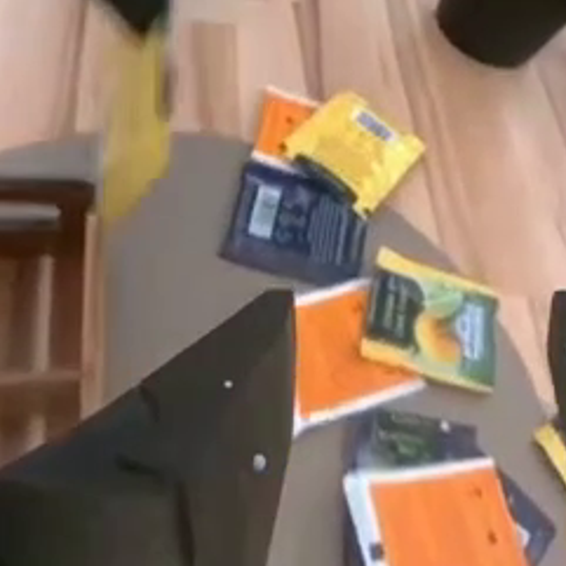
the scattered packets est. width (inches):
3
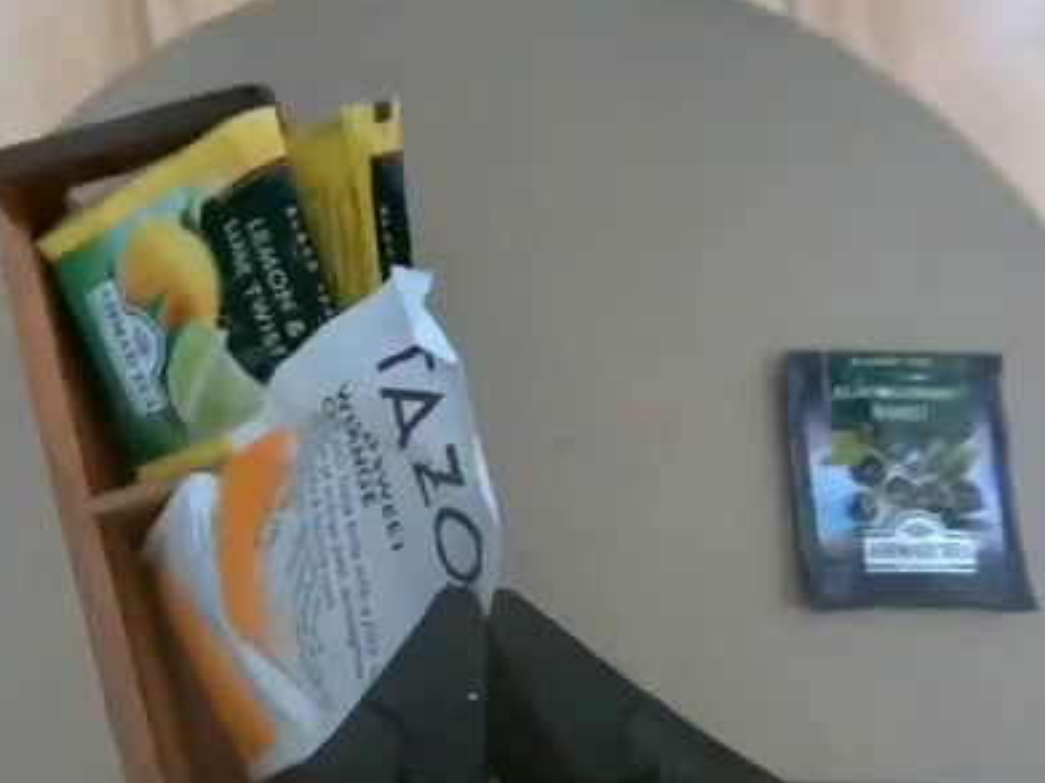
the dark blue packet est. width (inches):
3
